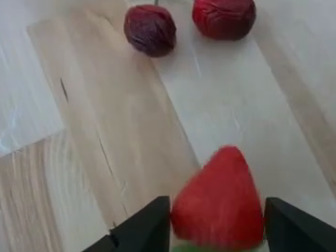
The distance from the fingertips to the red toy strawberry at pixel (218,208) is 0.7 centimeters.
